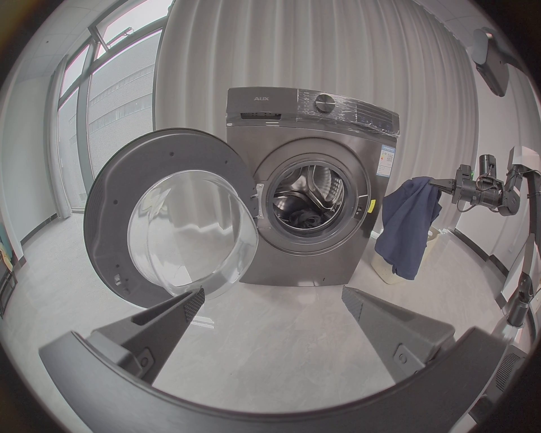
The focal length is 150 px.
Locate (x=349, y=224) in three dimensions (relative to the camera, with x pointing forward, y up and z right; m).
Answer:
(0.539, -0.034, 0.316)

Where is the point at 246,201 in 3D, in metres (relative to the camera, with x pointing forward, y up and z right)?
(0.421, 0.042, -0.070)

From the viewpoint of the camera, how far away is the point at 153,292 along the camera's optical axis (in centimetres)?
25.1

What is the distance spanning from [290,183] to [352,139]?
40.6 cm

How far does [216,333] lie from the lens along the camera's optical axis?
0.476 meters

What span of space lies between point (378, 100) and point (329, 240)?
1097 millimetres

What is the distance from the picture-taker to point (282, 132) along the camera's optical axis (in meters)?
0.399

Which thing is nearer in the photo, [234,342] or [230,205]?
[230,205]

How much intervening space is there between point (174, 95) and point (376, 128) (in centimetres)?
117.0

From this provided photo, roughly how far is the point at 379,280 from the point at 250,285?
2.537ft

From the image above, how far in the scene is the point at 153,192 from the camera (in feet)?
0.710

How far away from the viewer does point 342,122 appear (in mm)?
368

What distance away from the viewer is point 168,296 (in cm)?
28.4

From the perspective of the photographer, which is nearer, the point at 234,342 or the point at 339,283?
the point at 234,342

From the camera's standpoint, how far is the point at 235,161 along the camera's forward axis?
34.8 cm

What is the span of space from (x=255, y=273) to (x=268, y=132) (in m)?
0.587

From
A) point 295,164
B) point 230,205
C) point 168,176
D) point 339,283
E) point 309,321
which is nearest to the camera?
point 168,176

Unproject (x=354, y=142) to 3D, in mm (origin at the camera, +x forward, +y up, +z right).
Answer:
(397, 235, 268)

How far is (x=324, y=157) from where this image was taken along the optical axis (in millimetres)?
436

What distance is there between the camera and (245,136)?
40.9 centimetres

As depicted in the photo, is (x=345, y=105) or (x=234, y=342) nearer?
(x=345, y=105)

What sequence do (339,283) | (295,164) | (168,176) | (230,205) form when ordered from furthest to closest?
(339,283)
(295,164)
(230,205)
(168,176)

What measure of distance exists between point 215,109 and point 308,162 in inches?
29.88
